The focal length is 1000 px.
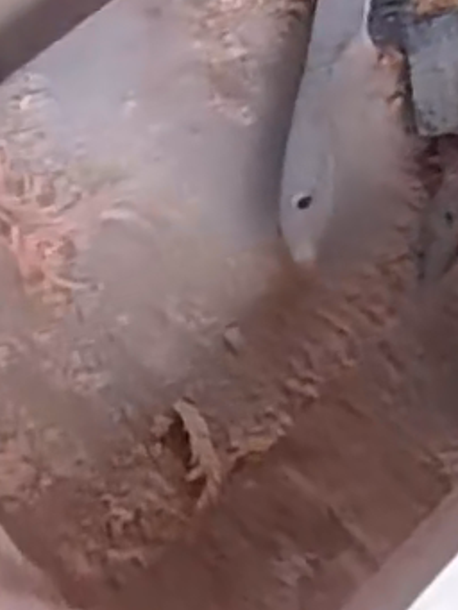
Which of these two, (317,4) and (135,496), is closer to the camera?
(135,496)

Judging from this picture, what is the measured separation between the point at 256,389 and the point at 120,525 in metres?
0.08

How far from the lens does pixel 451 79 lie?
0.49 m

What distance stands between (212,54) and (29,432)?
21.2 cm

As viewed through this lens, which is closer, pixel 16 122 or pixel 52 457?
pixel 52 457

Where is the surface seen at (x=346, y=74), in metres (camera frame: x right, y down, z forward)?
(0.057, -0.112, 0.479)

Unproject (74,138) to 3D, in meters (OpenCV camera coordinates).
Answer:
(-0.079, -0.085, 0.506)

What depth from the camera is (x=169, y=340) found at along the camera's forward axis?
46.4 centimetres

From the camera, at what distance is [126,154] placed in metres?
0.50

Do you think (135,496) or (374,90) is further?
(374,90)

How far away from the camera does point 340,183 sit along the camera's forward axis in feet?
1.59

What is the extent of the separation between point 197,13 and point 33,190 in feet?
0.44

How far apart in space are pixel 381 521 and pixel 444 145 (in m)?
0.18

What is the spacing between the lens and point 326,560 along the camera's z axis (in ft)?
1.31

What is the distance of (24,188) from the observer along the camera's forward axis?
0.49 meters

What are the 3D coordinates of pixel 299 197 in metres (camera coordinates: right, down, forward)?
(0.032, -0.049, 0.456)

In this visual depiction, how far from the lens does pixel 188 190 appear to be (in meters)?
0.49

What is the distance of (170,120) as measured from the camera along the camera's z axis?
50.5 centimetres

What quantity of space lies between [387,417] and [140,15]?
0.26m

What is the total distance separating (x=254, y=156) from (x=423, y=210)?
0.09m

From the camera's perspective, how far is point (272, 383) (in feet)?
1.49
